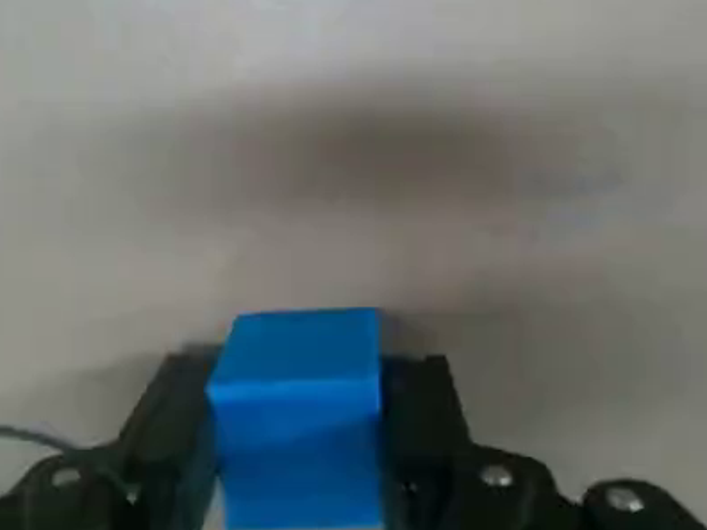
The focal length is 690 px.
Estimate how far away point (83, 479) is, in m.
0.099
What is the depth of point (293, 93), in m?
0.158
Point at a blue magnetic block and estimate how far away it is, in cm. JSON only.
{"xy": [299, 416], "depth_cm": 12.7}
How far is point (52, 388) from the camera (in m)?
0.174
